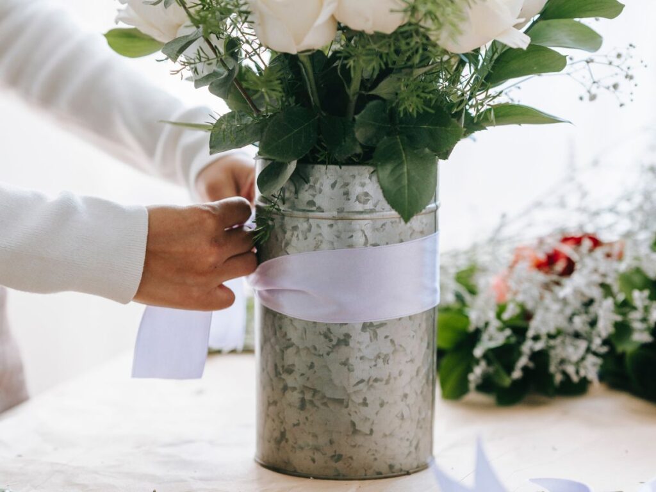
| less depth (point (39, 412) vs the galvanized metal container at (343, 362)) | the galvanized metal container at (343, 362) |
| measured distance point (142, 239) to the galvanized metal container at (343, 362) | 16.8 cm |
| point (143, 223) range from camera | 76.1 cm |
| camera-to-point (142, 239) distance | 75.8 cm |
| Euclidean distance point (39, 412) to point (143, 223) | 26.7 cm |
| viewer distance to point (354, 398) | 75.9 cm |
